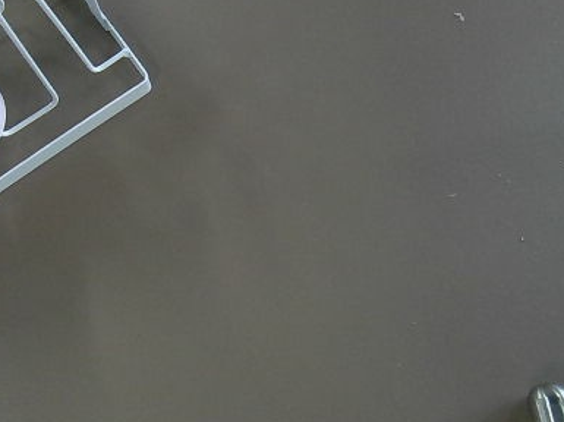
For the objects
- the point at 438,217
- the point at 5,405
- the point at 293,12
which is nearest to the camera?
the point at 5,405

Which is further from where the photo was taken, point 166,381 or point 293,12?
point 293,12

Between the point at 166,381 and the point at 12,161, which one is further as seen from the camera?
the point at 12,161

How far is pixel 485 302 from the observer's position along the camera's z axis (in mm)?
419

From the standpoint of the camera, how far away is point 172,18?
0.472m

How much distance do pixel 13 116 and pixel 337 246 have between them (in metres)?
0.230

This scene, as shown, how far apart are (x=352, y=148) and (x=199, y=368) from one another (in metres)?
0.169

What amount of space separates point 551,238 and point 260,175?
182 millimetres

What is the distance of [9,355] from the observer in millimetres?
401

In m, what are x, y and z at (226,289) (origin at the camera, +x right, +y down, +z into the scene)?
(-0.034, 0.048, 0.417)

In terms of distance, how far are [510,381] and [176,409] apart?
0.646 feet

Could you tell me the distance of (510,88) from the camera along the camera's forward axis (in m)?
0.461

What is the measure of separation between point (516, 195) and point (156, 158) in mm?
228

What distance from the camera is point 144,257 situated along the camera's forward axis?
0.422 meters

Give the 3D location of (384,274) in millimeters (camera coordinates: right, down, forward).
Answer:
(62, 39, 422)

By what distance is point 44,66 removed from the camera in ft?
1.503

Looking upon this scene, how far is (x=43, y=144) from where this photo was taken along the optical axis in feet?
1.449

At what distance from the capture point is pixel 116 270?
41.9cm

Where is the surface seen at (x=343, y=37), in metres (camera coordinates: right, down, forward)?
(0.040, -0.115, 0.470)

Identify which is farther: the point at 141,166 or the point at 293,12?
the point at 293,12

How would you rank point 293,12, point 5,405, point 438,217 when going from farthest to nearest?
point 293,12 → point 438,217 → point 5,405

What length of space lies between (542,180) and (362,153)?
0.112m

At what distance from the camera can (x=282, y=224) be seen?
1.411 feet
